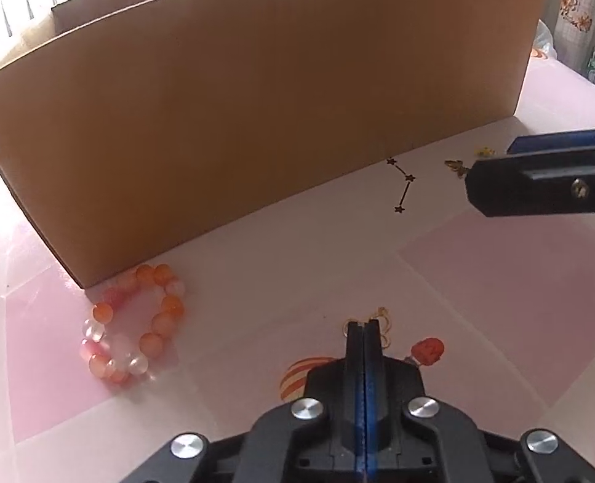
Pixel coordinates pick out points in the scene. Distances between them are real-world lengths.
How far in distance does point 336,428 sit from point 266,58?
12.9 centimetres

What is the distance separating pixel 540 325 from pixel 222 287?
0.14 metres

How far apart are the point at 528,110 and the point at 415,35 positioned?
15.0 cm

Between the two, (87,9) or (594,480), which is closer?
(594,480)

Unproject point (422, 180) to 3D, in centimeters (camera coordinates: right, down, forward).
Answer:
(6.6, -3.3, 19.4)

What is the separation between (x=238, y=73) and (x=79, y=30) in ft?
0.21

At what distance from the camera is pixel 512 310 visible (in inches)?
5.37

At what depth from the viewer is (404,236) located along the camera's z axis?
0.17 meters

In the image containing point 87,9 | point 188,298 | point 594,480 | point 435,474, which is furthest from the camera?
point 87,9

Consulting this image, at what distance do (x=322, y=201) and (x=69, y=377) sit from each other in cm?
14.9

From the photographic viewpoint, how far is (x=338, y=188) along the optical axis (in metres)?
0.20

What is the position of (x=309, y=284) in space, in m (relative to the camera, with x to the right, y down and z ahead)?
(0.005, 0.018, 0.158)

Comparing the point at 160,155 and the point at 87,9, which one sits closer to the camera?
the point at 160,155

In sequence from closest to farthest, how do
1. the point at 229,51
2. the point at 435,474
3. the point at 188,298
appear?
the point at 435,474 → the point at 229,51 → the point at 188,298

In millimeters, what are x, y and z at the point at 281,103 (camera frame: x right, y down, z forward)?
(-8, -58, 153)

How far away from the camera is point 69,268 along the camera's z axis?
0.16 metres

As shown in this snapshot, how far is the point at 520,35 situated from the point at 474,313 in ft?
0.57

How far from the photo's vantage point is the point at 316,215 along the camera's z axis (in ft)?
0.60

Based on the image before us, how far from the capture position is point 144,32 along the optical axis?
0.11 metres

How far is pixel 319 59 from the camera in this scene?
145 mm

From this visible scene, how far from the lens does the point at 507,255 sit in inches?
6.11

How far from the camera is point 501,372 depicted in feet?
0.40

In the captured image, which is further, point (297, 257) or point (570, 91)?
point (570, 91)
